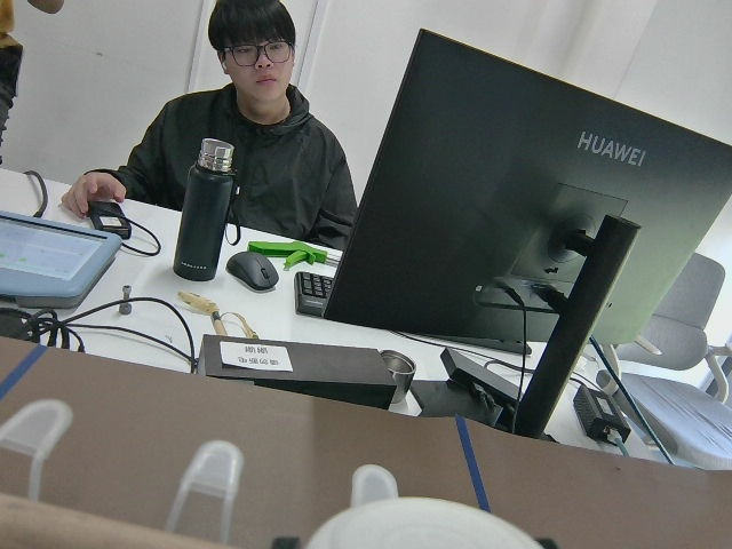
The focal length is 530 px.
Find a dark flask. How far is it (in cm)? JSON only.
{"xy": [209, 185], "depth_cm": 81.5}
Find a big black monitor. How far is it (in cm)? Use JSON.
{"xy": [501, 159], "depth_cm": 55.3}
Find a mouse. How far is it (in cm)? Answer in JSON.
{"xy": [249, 268], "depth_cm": 91.9}
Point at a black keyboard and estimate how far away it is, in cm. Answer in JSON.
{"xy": [313, 286], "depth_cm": 94.3}
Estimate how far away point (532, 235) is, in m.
0.617
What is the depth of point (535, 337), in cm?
72.0
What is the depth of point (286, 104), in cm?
128.3
